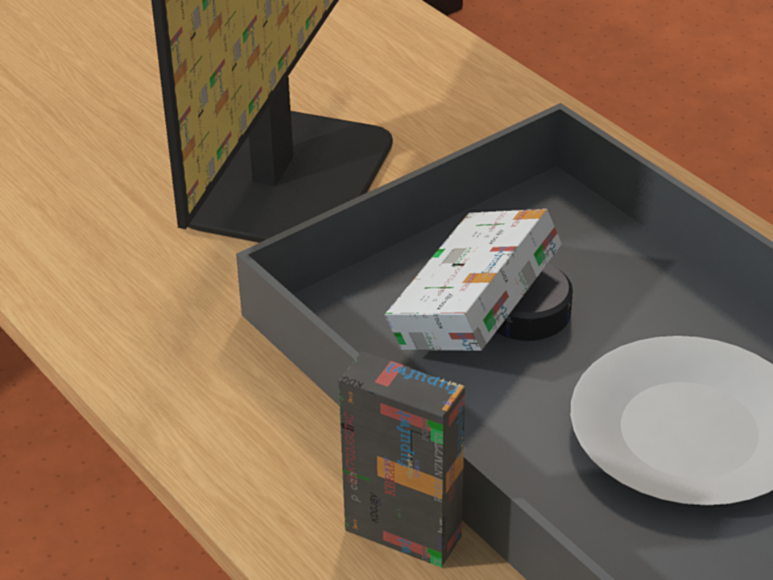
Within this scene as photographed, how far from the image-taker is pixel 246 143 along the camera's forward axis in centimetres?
182.1

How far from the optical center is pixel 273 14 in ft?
5.341

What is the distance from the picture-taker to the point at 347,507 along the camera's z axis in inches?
54.70

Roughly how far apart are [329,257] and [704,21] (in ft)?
5.657

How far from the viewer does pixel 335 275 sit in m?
1.661

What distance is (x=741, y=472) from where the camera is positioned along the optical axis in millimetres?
1442

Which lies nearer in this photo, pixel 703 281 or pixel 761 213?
pixel 703 281

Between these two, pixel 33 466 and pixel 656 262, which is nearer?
pixel 656 262

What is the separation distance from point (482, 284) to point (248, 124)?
0.288 meters

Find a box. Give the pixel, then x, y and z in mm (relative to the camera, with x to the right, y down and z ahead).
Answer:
(402, 457), at (12, 129, 1319)

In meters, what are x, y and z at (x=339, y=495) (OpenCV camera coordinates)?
(-0.040, 0.173, 1.442)

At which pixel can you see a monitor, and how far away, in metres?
(242,89), 1.587 metres

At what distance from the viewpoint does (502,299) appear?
1.519 m

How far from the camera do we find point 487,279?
151.0 cm

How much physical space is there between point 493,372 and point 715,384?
0.653ft

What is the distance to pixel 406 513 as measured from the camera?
1358mm

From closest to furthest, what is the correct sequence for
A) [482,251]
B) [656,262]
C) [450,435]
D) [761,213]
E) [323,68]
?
[450,435] → [482,251] → [656,262] → [323,68] → [761,213]

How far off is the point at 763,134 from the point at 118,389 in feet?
5.403

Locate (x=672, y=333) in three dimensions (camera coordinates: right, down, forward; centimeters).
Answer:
(26.7, 4.0, 158.9)
